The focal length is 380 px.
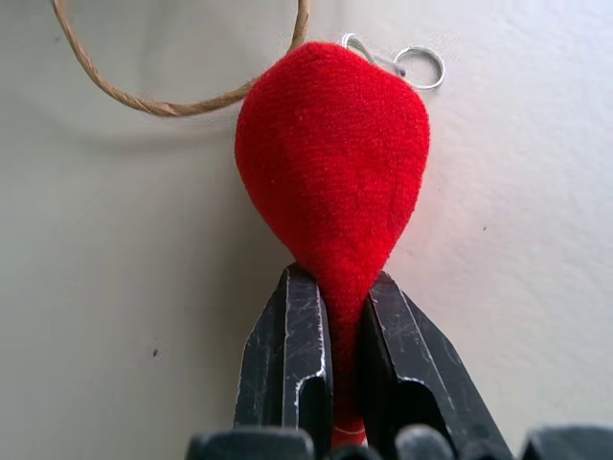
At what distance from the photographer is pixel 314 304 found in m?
0.072

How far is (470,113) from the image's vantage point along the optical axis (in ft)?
0.388

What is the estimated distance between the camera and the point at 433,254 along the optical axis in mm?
108

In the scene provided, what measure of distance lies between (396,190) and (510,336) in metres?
0.055

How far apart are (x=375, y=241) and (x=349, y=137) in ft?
0.076

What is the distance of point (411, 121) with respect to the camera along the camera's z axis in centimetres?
8.8

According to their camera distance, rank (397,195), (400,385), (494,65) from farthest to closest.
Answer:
1. (494,65)
2. (397,195)
3. (400,385)

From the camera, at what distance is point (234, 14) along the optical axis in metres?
0.137

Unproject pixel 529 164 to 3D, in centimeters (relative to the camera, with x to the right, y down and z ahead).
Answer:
(6.8, -2.0, 11.3)

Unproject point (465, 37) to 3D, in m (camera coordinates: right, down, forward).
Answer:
(0.054, -0.064, 0.125)

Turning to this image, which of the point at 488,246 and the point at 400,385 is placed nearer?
the point at 400,385

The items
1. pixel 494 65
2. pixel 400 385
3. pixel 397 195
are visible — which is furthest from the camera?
pixel 494 65

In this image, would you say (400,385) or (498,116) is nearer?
(400,385)

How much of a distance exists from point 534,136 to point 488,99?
0.060 feet

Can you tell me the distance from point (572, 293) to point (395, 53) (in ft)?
0.297

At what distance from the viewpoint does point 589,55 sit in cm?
12.1

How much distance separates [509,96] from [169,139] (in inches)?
4.39

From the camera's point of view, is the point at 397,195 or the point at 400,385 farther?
the point at 397,195

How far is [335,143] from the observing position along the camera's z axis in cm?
8.2

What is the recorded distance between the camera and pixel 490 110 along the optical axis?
0.388 ft

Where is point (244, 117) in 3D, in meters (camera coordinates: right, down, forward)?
(-0.015, -0.028, 0.096)

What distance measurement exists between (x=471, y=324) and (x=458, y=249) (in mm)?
21

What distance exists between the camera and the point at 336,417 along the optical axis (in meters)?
0.074
